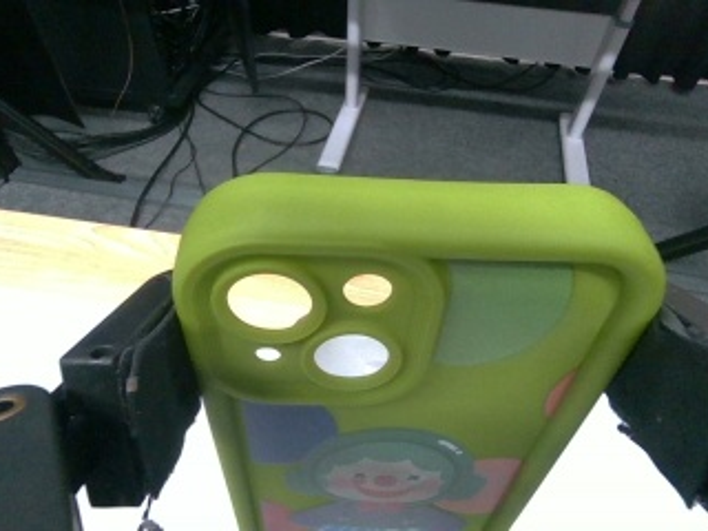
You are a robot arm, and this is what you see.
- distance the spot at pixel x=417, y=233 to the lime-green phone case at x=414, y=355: 2.3 centimeters
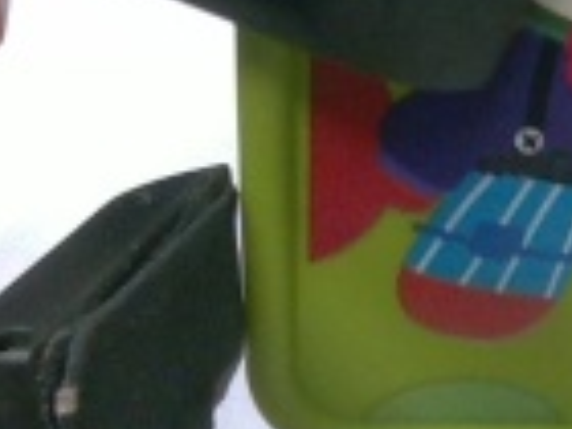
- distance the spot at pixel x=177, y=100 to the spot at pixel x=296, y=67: 23.1 centimeters
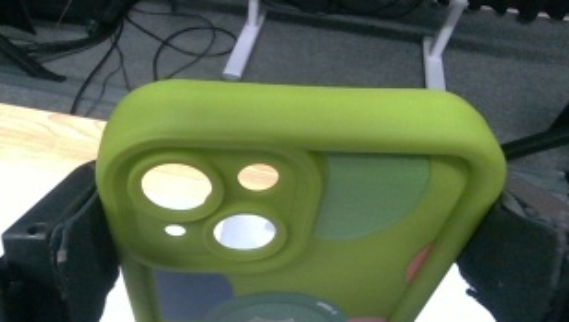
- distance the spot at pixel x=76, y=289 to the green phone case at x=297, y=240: 4.1 centimeters
